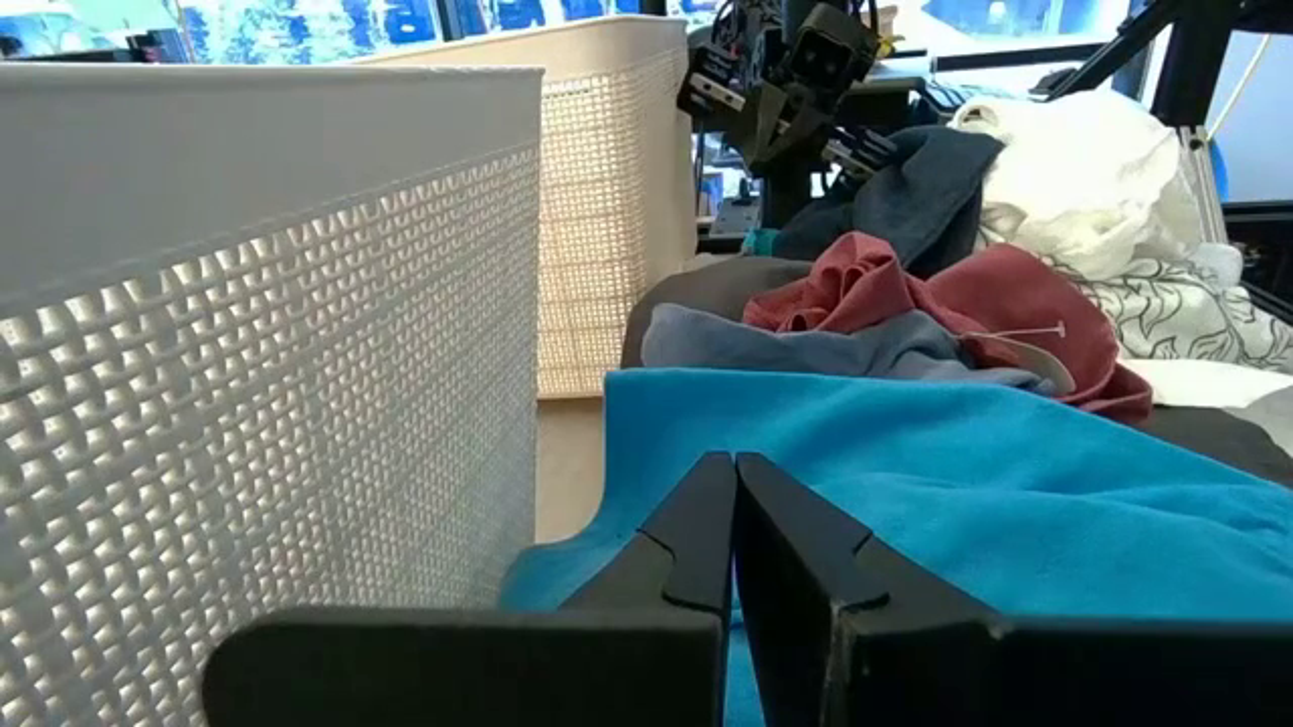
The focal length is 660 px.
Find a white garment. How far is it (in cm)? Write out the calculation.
Location: (1087, 194)
Edges: (984, 203), (1182, 153)
Size in the image = sqrt((1182 - 984)**2 + (203 - 153)**2) = 204 px
Real size ~ 13.7 cm
Distance from the camera = focal length * real size / size in the image = 660 * 13.7 / 204 = 44.3 cm
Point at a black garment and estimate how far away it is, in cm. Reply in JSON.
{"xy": [914, 209], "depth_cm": 46.0}
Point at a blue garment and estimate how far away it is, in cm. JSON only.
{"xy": [1079, 522], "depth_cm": 19.4}
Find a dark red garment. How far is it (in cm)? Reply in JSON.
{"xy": [999, 293], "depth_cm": 32.1}
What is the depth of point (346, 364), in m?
0.147
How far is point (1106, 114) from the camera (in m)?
0.464
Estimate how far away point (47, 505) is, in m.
0.088
